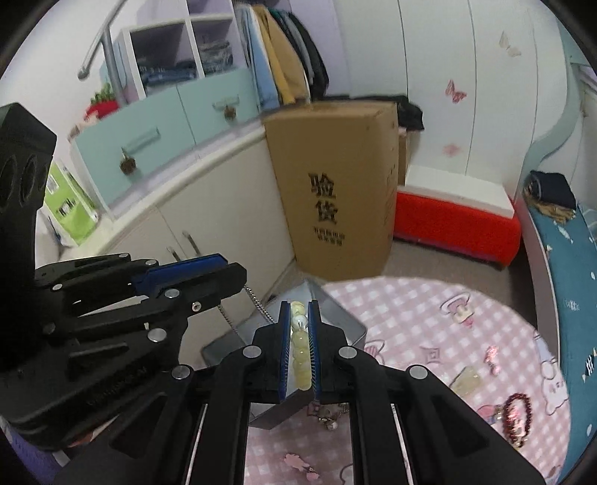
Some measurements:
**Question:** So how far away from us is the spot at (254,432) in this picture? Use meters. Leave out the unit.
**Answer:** 0.188

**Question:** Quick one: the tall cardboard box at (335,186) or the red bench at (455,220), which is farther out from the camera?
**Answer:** red bench

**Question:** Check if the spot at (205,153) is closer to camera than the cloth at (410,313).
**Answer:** nope

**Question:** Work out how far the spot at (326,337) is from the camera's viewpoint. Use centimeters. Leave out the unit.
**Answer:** 9.1

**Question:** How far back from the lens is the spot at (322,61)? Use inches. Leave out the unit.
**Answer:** 37.2

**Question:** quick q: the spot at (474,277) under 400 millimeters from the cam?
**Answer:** nope

